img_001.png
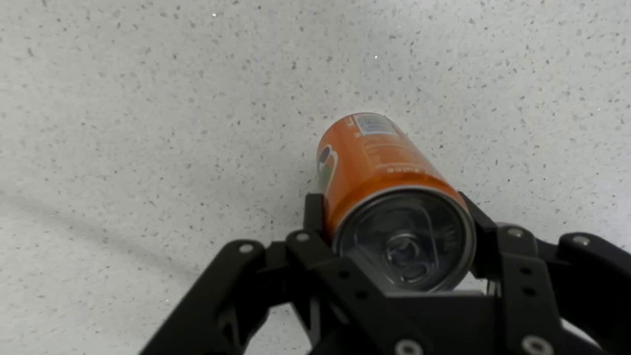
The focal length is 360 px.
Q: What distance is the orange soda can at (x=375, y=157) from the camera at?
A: about 14.8 cm
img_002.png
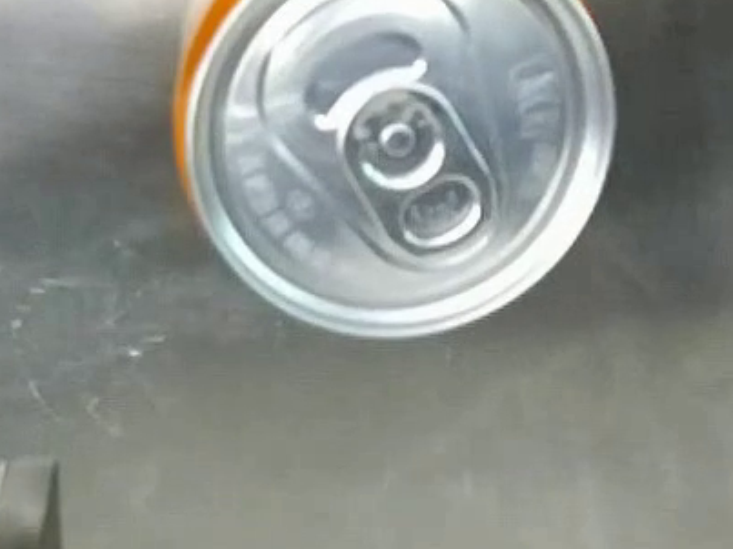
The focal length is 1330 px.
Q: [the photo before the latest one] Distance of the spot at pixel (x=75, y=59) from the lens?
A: about 19.7 cm
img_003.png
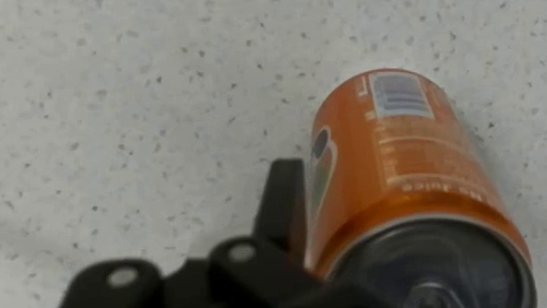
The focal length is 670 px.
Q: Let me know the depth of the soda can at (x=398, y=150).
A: about 18.1 cm
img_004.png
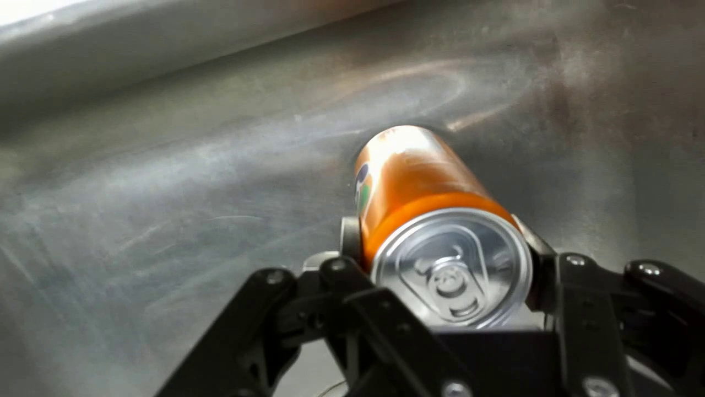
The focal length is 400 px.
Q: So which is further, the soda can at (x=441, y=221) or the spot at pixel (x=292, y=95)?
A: the spot at pixel (x=292, y=95)
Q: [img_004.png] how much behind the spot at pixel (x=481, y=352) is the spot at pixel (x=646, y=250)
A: about 13.9 cm
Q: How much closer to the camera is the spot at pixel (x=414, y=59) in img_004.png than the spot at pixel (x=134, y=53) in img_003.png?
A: 4.1 cm
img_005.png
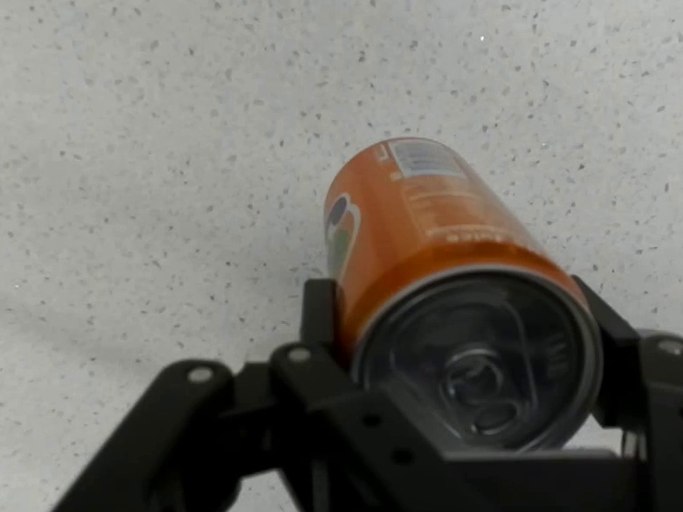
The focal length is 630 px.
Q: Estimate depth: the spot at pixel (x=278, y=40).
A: about 24.0 cm
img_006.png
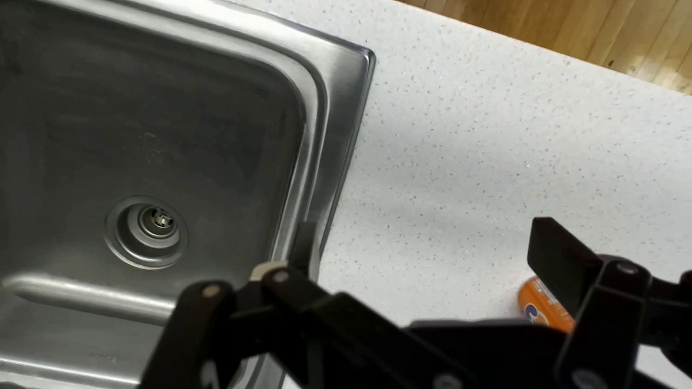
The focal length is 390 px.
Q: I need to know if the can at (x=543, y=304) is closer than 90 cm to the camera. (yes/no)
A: yes
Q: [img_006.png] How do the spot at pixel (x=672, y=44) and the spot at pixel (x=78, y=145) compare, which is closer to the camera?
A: the spot at pixel (x=78, y=145)
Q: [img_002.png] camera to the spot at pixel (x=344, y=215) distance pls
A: about 17.3 cm
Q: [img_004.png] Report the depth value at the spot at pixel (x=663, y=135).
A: about 20.8 cm
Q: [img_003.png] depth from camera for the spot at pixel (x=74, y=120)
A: about 26.0 cm
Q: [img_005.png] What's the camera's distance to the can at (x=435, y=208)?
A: about 15.1 cm
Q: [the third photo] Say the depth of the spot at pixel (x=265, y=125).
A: about 25.7 cm
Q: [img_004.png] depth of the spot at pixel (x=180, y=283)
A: about 25.4 cm
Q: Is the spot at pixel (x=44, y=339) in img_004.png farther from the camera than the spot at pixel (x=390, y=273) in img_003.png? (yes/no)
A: yes
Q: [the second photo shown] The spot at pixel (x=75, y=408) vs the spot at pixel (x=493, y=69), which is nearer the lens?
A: the spot at pixel (x=493, y=69)
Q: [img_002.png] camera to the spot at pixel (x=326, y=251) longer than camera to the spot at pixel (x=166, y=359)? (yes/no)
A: no
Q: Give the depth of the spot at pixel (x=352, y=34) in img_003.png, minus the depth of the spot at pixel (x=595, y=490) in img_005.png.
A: 15.1 cm
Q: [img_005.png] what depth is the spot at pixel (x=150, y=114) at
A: about 25.0 cm
